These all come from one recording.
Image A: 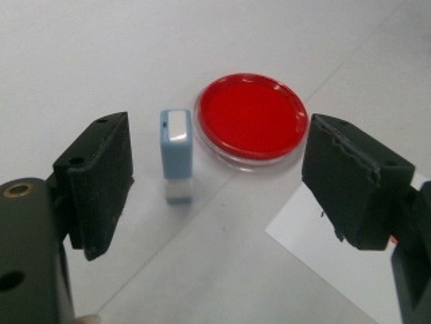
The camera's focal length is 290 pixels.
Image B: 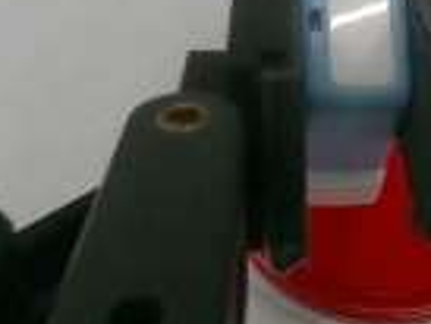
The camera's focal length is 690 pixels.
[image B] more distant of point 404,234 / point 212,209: point 404,234
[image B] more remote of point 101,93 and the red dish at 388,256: point 101,93
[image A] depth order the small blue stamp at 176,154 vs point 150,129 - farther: point 150,129
